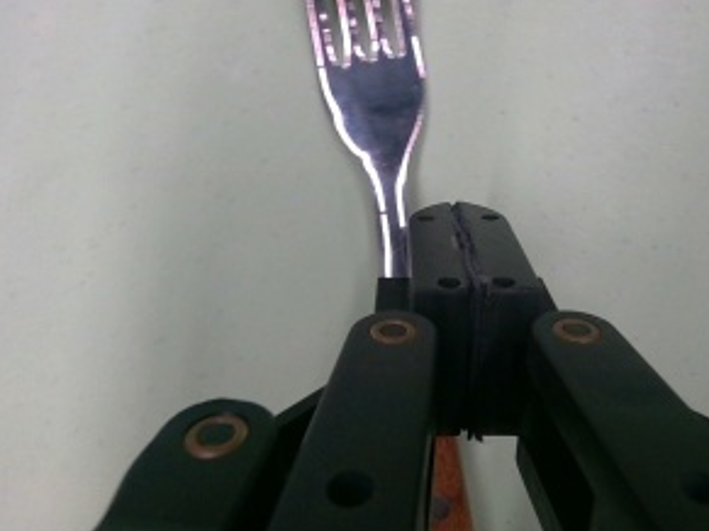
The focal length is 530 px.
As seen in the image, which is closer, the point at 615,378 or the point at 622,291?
the point at 615,378

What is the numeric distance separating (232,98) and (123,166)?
0.102ft

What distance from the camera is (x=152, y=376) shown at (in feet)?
0.447

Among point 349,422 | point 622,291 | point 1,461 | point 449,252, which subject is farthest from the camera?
point 1,461

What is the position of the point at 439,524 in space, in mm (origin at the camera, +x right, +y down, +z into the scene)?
(18, 55, 109)

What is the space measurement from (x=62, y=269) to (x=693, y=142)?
156 millimetres

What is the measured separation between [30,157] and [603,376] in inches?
5.40

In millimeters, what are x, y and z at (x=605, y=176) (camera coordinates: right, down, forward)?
(60, -21, 121)

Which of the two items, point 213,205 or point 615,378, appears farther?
point 213,205

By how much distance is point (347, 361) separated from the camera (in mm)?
68

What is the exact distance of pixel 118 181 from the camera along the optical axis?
0.135 m

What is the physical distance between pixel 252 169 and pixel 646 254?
97 millimetres

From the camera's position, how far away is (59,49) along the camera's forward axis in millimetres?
135

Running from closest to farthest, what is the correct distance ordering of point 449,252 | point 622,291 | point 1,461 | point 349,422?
point 349,422 → point 449,252 → point 622,291 → point 1,461

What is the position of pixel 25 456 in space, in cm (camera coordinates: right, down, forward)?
(-8.1, 4.8, 14.1)

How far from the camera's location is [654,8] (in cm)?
11.7

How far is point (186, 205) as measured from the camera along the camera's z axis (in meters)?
0.133

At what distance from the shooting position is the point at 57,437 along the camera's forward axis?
0.140 m

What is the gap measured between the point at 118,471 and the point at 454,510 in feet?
0.277

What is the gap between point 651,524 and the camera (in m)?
0.044

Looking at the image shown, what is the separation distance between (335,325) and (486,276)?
5.6cm

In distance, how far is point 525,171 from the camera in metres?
0.123

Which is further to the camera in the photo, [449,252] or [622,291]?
[622,291]
